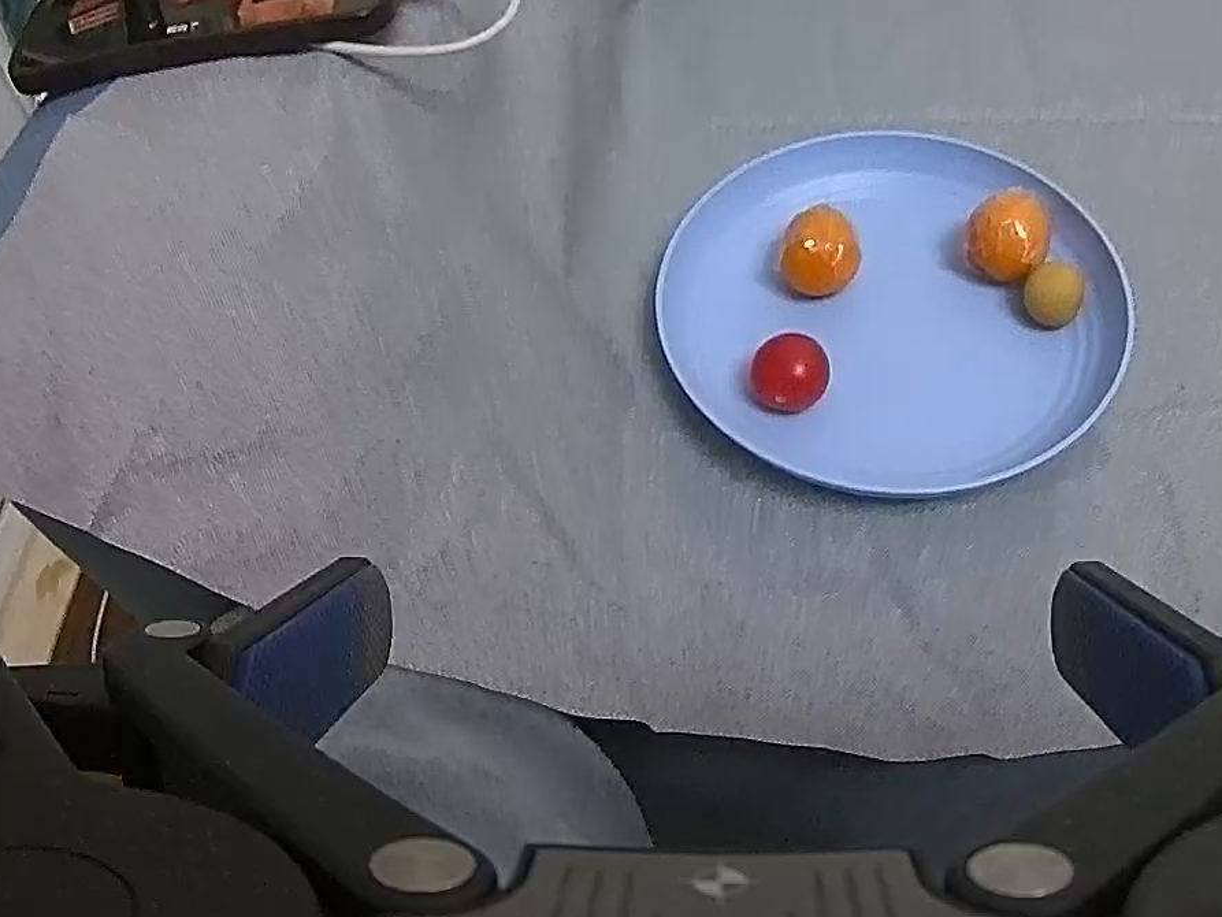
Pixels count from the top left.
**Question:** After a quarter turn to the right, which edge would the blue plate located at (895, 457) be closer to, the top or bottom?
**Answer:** bottom

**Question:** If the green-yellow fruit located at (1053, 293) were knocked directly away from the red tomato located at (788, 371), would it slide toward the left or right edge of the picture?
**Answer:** right

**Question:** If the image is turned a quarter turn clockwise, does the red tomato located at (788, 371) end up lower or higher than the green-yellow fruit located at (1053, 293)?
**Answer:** higher

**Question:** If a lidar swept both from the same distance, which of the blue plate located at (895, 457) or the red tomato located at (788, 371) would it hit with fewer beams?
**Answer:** the red tomato

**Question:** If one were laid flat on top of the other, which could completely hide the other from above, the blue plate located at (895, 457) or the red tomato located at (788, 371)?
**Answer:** the blue plate

